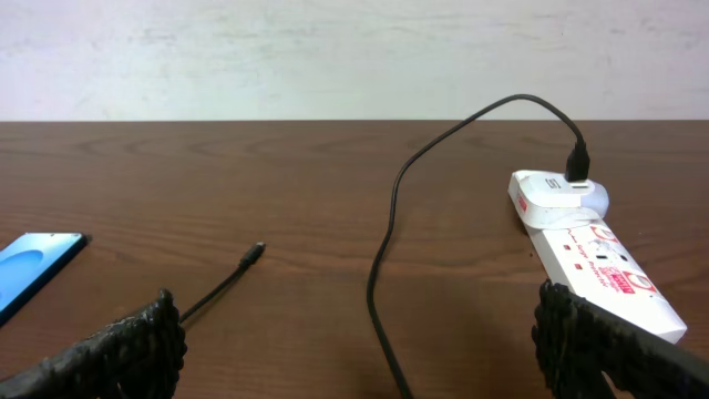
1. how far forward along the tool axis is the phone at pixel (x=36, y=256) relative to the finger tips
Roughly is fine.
About 22 centimetres.
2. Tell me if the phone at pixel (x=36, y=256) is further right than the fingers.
no
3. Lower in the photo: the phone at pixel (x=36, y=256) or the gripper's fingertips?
The gripper's fingertips.
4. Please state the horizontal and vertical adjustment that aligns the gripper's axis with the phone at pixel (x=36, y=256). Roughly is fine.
Left: 31 centimetres / down: 12 centimetres.
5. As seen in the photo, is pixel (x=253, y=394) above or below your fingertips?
Below.
